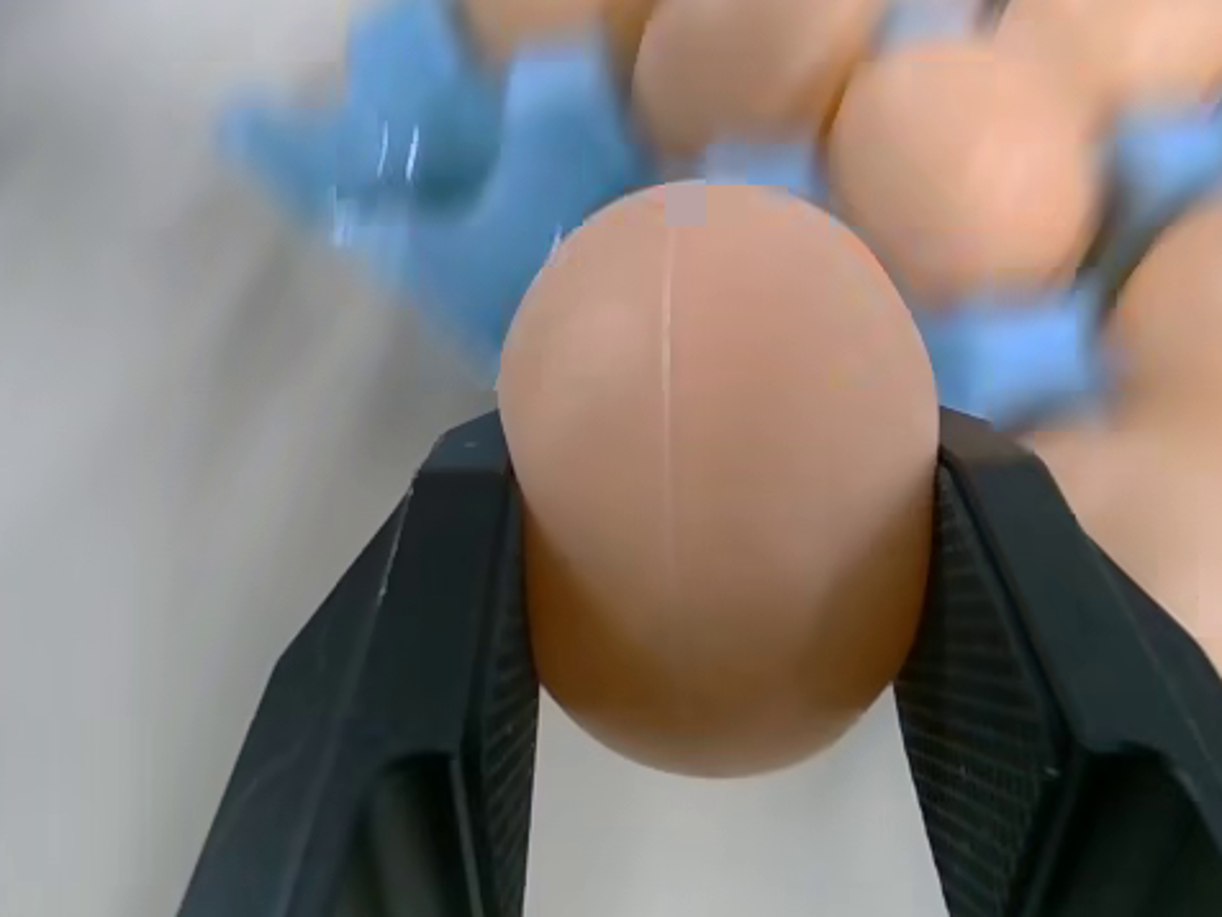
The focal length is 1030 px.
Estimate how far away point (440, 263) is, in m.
0.172
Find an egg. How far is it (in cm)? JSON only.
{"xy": [720, 466], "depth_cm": 7.1}
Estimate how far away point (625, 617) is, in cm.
7.3
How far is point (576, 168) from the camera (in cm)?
17.8
